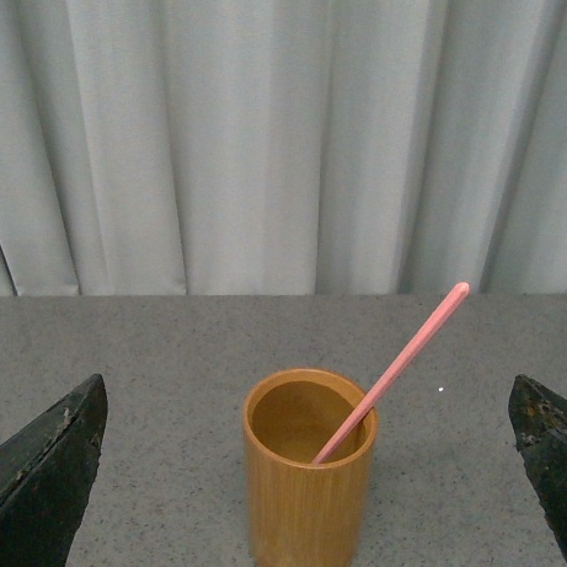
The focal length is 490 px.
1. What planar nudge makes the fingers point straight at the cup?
Right 18 mm, down 188 mm.
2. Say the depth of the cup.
About 285 mm.
